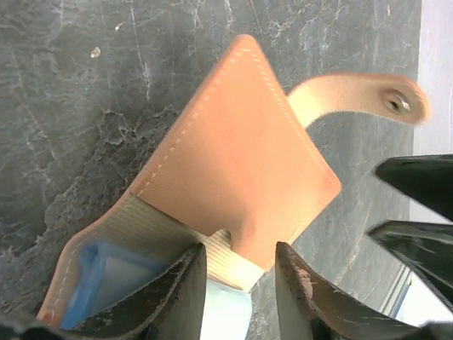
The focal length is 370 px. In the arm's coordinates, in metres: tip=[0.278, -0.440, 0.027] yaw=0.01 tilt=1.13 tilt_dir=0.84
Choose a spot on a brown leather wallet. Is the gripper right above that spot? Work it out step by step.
Brown leather wallet: at (235, 185)
Where the gripper would land: (228, 249)
Offset right in the image ≈ -0.009 m
Offset up in the image ≈ 0.027 m
Image right, in the arm's axes = (cos(yaw), sin(yaw)) = (cos(0.01), sin(0.01)) = (1.000, 0.010)
Image up, in the arm's axes = (-sin(yaw), cos(yaw)) = (-0.010, 1.000)
Move = offset right × image right + offset up × image up = -0.009 × (1.000, 0.010) + 0.027 × (-0.010, 1.000) = (-0.009, 0.027) m
Target = tip + move = (0.278, -0.440) + (-0.009, 0.027) = (0.269, -0.413) m
Length of the move = √((-0.009)² + 0.027²) = 0.028 m
Lined up (within 0.02 m)? 0.028 ≥ 0.02, so no
